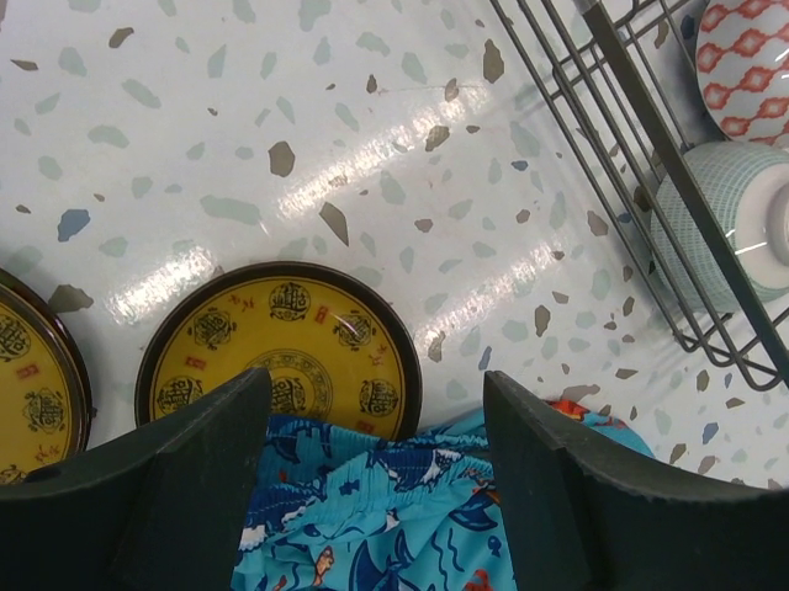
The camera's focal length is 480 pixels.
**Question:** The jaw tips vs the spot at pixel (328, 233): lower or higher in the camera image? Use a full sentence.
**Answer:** The jaw tips are lower in the camera image.

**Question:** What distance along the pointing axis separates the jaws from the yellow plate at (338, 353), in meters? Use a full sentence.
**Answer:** The axial distance from the jaws to the yellow plate at (338, 353) is 0.08 meters.

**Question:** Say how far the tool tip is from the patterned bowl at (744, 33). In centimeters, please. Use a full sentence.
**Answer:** Measured at the fingertips, my distance to the patterned bowl at (744, 33) is 30 centimeters.

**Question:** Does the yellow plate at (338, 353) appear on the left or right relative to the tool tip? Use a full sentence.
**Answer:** With respect to the fingers, the yellow plate at (338, 353) is located on the left.

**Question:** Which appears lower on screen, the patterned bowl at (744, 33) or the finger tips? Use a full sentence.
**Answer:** The finger tips are lower in the photo.

